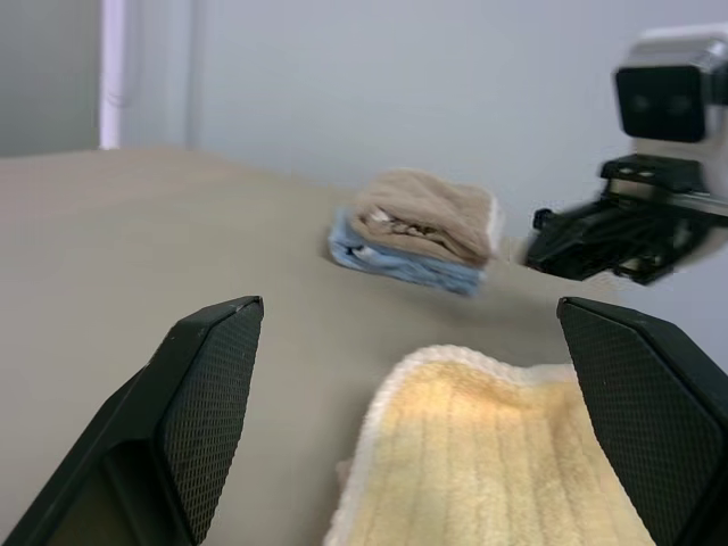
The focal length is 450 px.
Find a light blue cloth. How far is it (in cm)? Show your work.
Location: (353, 250)
Opposite edges: (331, 231), (473, 294)
Span in pixels = √((473 − 331)² + (294 − 231)²) = 155 px
True span ≈ 15.7 cm
Distance = focal length × true span ÷ span in pixels = 450 × 15.7 ÷ 155 = 45.6 cm
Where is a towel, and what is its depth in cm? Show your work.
Location: (411, 211)
Opposite edges: (357, 196), (501, 233)
Span in pixels = √((501 − 357)² + (233 − 196)²) = 149 px
True span ≈ 15.3 cm
Distance = focal length × true span ÷ span in pixels = 450 × 15.3 ÷ 149 = 46.2 cm
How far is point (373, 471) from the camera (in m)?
0.192
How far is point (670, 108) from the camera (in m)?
0.230
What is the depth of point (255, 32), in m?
0.810
